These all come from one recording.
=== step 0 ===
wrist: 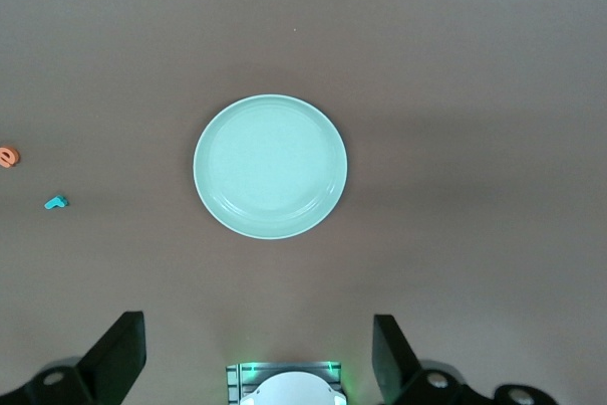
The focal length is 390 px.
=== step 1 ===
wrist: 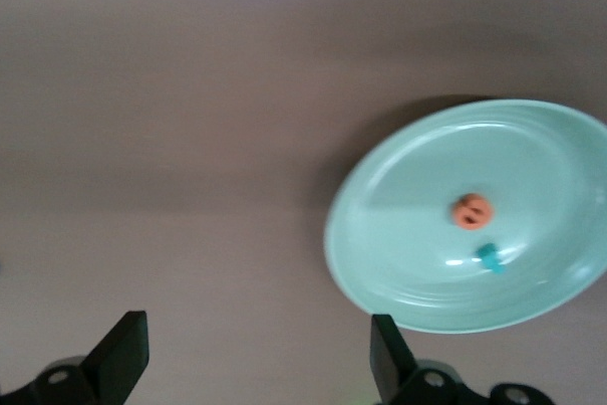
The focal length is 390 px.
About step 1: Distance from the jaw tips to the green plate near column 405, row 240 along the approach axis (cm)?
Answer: 12.9
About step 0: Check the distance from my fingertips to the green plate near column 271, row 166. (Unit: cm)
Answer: 36.7
